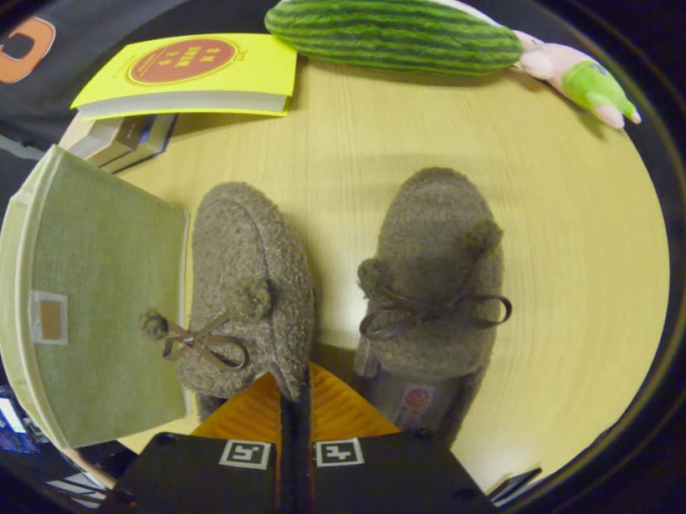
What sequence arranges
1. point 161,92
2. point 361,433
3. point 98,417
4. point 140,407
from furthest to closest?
point 161,92 → point 140,407 → point 98,417 → point 361,433

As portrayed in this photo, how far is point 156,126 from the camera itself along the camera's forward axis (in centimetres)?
28.2

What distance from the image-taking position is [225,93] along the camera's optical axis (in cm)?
21.7

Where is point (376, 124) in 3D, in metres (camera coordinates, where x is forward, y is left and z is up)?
(0.250, -0.040, 0.155)

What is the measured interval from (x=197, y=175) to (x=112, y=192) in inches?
5.07

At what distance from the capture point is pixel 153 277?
20.7 centimetres

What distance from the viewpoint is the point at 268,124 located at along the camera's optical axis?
27.7 centimetres

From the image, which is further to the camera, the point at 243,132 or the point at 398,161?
the point at 243,132

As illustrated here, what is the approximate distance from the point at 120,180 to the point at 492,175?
330 mm

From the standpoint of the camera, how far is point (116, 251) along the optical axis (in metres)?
0.167

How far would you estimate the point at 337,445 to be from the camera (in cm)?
6.7

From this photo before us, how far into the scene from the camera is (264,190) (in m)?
0.255

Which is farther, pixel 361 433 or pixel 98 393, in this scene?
pixel 98 393

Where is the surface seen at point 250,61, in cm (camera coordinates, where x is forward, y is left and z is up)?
(23.0, 9.2, 26.8)

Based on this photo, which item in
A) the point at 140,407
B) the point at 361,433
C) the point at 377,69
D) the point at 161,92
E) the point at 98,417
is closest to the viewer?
the point at 361,433

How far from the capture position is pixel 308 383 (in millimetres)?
123

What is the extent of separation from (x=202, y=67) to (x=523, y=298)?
41.3 centimetres

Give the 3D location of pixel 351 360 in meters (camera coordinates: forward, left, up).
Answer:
(0.203, -0.010, -0.093)

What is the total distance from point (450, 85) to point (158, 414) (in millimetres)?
518

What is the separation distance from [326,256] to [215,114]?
287mm

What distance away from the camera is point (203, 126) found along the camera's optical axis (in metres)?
0.302

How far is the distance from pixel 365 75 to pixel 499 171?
8.17 inches

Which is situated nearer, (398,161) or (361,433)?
(361,433)
